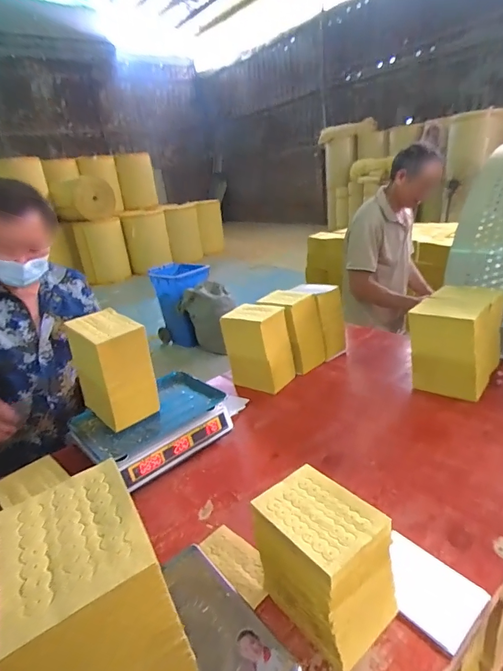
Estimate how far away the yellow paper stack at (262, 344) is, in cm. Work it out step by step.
Endpoints: (249, 304), (268, 394)
True size ≈ 27.9 cm
Size in pixels = √((268 − 249)² + (394 − 304)²) = 92 px
Focal length ≈ 390 px
Depth = focal length × true size ÷ size in pixels = 390 × 27.9 ÷ 92 = 118.3 cm
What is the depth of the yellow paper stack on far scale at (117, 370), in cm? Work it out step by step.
Endpoints: (100, 310), (129, 427)
True size ≈ 28.4 cm
Size in pixels = √((129 − 100)² + (427 − 310)²) = 121 px
Depth = focal length × true size ÷ size in pixels = 390 × 28.4 ÷ 121 = 91.5 cm
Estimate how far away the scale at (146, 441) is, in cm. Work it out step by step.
Endpoints: (94, 463), (219, 390)
True size ≈ 35.7 cm
Size in pixels = √((219 − 94)² + (463 − 390)²) = 145 px
Depth = focal length × true size ÷ size in pixels = 390 × 35.7 ÷ 145 = 96.0 cm
